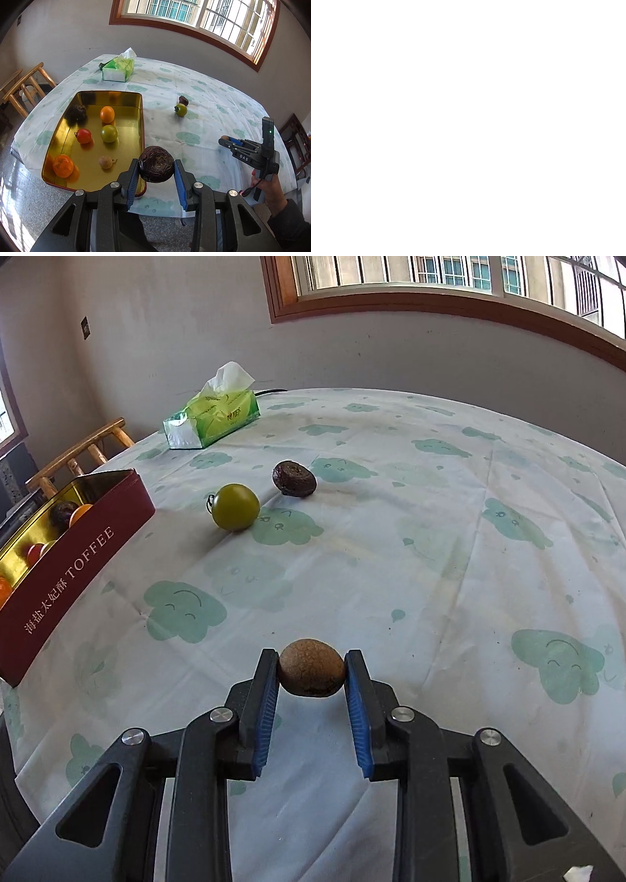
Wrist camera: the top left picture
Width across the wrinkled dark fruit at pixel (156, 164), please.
around 1.3 inches

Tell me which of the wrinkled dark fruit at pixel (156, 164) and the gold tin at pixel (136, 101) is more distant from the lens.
the gold tin

